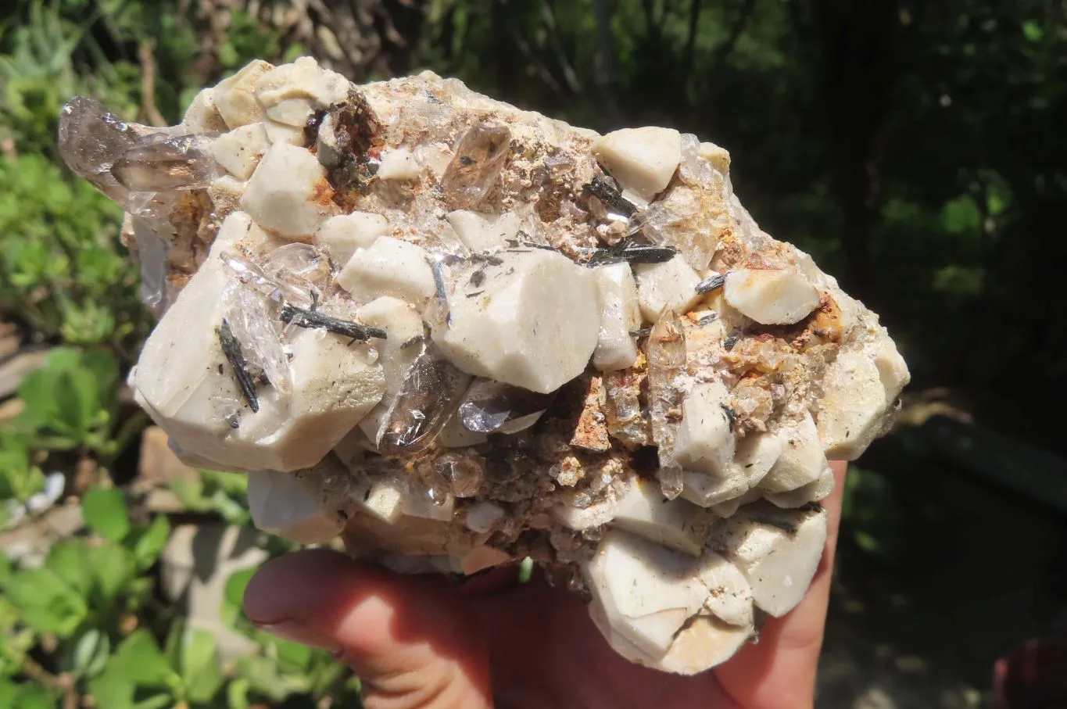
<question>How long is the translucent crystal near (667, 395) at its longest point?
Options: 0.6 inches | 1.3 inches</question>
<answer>1.3 inches</answer>
